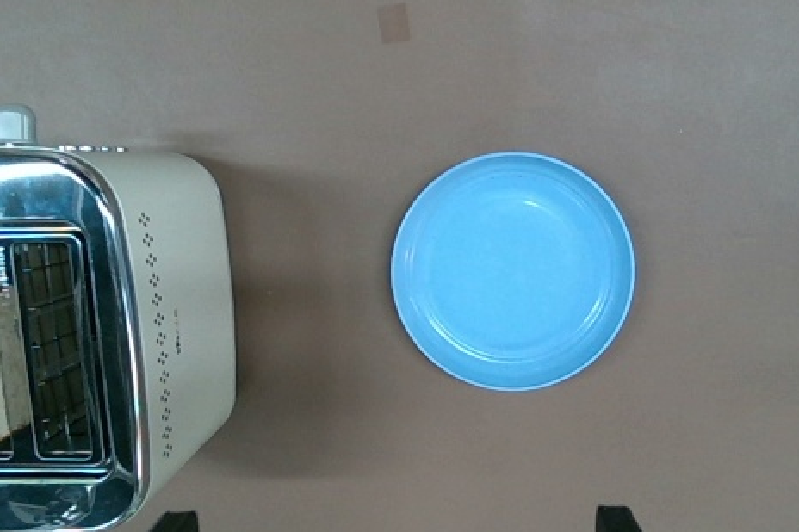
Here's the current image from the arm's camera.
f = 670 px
Input: If a hook dragged the toaster horizontally until it reached the nearer side edge of the picture, would it move right or left?
Output: left
Input: Suppose the toaster gets flicked horizontally so it leaves the picture as soon as possible. Does it go left or right?
Output: left
